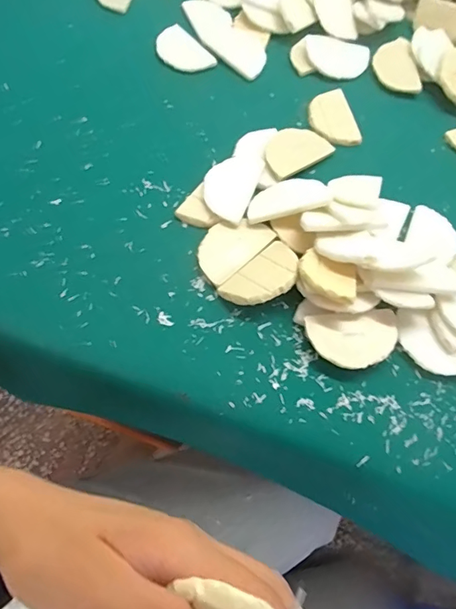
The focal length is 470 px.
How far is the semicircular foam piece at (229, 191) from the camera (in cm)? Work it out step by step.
Endpoints: (246, 157), (221, 220)
Real size ≈ 6.0 cm
Size in the image = √((246 - 221)² + (220 - 157)²) = 68 px
Distance from the camera = focal length × real size / size in the image = 470 × 6.0 / 68 = 41.5 cm
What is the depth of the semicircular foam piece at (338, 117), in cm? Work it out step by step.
Endpoints: (327, 91), (350, 146)
Real size ≈ 5.8 cm
Size in the image = √((350 - 327)² + (146 - 91)²) = 60 px
Distance from the camera = focal length × real size / size in the image = 470 × 5.8 / 60 = 45.4 cm
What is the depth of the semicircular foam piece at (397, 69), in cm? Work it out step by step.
Endpoints: (397, 37), (415, 94)
Real size ≈ 6.3 cm
Size in the image = √((415 - 397)² + (94 - 37)²) = 60 px
Distance from the camera = focal length × real size / size in the image = 470 × 6.3 / 60 = 49.4 cm
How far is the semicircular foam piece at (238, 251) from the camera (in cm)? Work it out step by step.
Endpoints: (205, 276), (266, 225)
Real size ≈ 6.6 cm
Size in the image = √((266 - 205)² + (276 - 225)²) = 80 px
Distance from the camera = focal length × real size / size in the image = 470 × 6.6 / 80 = 38.8 cm
